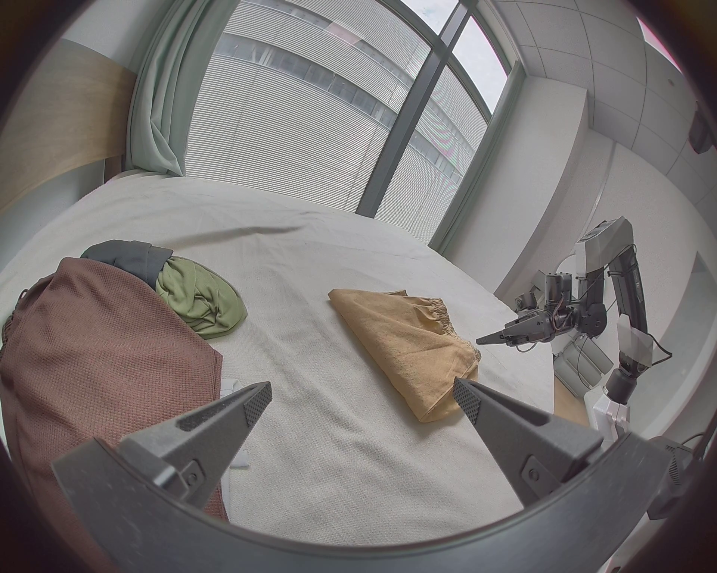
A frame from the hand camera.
By my estimate, the spot at (x=513, y=203) is 1.494 m from the camera.
By my estimate, the spot at (x=380, y=112) is 1.081 m from the camera.
By my estimate, the spot at (x=502, y=157) is 1.481 m from the camera.
By my estimate, the spot at (x=277, y=418) is 0.161 m from the camera.
By my estimate, the spot at (x=437, y=381) is 0.227 m from the camera.
By my estimate, the spot at (x=371, y=130) is 1.140 m from the camera.
The distance between the lens and the spot at (x=443, y=200) is 1.799 m.
